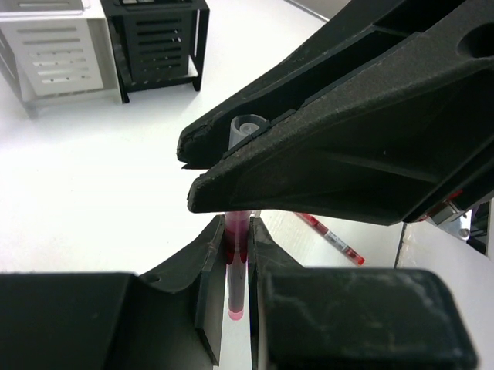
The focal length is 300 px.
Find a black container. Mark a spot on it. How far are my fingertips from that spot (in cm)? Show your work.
Where the fingertips would meet: pixel (237, 221), depth ≈ 14.9 cm
Black container: pixel (158, 35), depth ≈ 34.1 cm
Ahead = object depth - fingertip depth = 34.1 - 14.9 = 19.2 cm
Right of the fingertips ≈ -9.7 cm
Down from the fingertips ≈ -19.2 cm
Distance = sqrt(ahead^2 + right^2 + down^2) = sqrt(19.2^2 + (-9.7)^2 + (-19.2)^2) = 28.8 cm
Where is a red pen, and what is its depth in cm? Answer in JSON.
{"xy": [333, 240], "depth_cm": 37.8}
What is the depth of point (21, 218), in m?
0.313
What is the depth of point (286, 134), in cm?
7.5
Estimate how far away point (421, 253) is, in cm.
40.0
